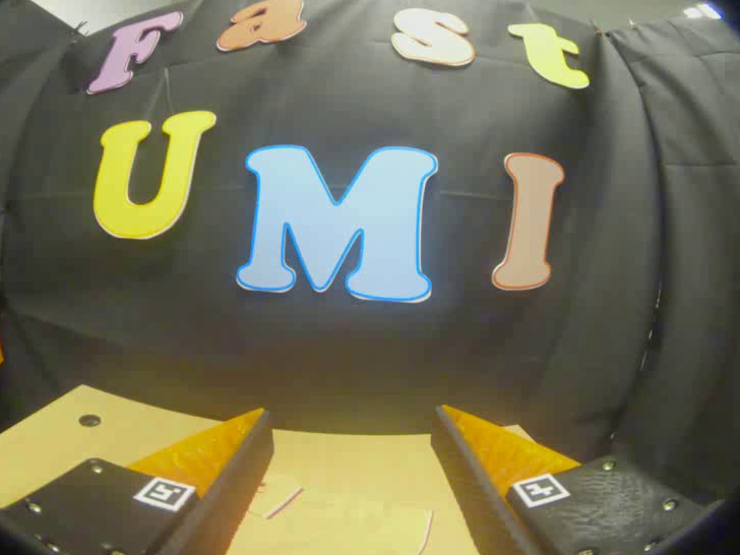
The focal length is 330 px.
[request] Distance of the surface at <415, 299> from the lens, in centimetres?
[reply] 62.0 centimeters
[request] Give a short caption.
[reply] Gripper facing colourful letters on black cloth
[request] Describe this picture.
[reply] Two gripper fingers with orange inner parts reach over a light tabletop, facing a dark cloth backdrop decorated with large colourful letters.
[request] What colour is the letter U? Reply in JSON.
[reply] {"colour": "yellow"}
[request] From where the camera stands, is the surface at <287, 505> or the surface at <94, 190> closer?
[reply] the surface at <287, 505>
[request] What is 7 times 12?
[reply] 84
